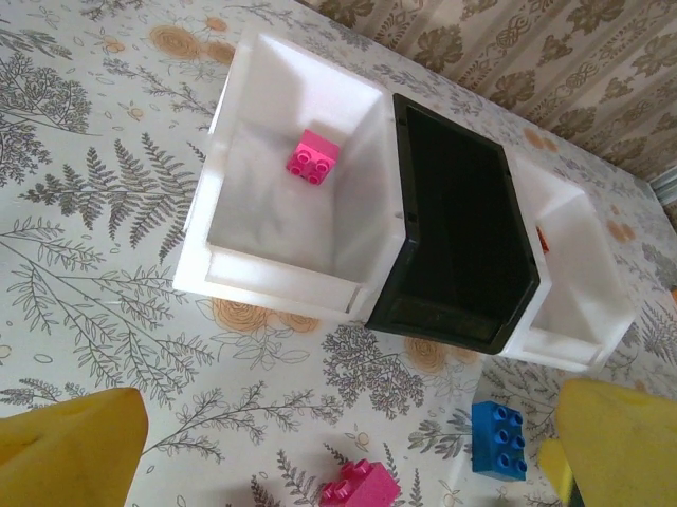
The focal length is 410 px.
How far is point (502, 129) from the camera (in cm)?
57.5
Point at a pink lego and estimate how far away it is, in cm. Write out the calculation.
Location: (365, 485)
Edge pixels: (328, 483), (396, 483)
Apparent span = 396 - 328 = 68 px
Physical span ≈ 3.8 cm
Distance = focal length * physical span / apparent span = 410 * 3.8 / 68 = 22.9 cm
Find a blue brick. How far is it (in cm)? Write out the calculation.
Location: (497, 423)
Edge pixels: (472, 441), (524, 441)
Apparent span = 524 - 472 = 52 px
Physical span ≈ 3.7 cm
Distance = focal length * physical span / apparent span = 410 * 3.7 / 52 = 29.2 cm
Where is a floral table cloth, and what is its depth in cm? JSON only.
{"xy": [261, 398], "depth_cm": 24.3}
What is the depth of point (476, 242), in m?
0.354
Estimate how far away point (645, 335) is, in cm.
49.9
